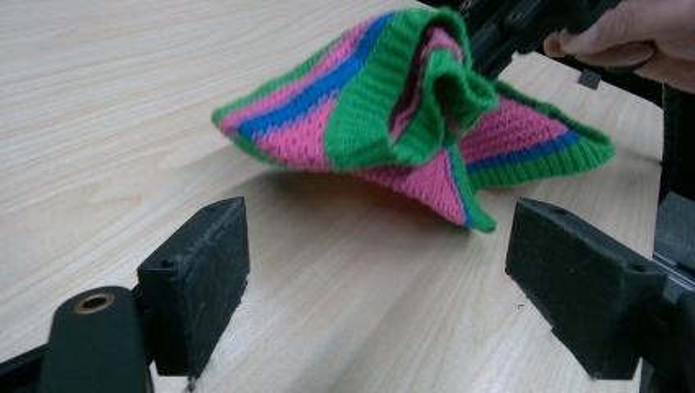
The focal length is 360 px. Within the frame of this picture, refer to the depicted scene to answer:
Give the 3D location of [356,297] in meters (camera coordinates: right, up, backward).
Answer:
(0.005, -0.047, -0.164)

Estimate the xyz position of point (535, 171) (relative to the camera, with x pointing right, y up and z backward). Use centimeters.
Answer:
(10.8, 1.4, -20.2)

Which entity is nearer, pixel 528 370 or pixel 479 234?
pixel 528 370

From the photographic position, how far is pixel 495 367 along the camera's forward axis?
0.500ft

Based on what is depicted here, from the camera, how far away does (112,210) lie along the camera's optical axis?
17.2 centimetres

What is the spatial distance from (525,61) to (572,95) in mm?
72

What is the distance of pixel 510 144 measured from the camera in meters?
0.199

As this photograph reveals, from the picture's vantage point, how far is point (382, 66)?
14.4 centimetres

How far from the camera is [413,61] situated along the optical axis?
5.55 inches

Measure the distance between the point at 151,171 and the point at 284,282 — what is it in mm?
99

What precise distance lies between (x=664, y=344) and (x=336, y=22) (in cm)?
39.1

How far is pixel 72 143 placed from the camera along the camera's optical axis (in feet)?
0.646

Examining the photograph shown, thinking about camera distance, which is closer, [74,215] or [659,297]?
[659,297]

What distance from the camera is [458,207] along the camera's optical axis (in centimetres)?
17.8

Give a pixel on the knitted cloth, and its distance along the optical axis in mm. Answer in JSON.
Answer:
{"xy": [394, 105], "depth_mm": 142}

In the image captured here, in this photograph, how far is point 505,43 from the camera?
0.164m

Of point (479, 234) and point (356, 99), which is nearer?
point (356, 99)

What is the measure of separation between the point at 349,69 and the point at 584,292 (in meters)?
0.118
